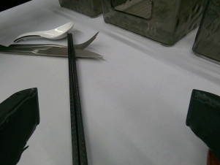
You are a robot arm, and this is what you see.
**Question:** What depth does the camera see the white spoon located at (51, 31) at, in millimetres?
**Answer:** Approximately 292 millimetres.

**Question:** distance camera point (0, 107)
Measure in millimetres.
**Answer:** That's 62 millimetres.

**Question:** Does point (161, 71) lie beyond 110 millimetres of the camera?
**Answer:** yes

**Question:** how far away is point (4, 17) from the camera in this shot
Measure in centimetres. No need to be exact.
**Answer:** About 42 centimetres.

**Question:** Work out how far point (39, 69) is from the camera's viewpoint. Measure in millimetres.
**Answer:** Looks like 235 millimetres.

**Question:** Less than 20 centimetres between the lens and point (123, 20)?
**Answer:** no

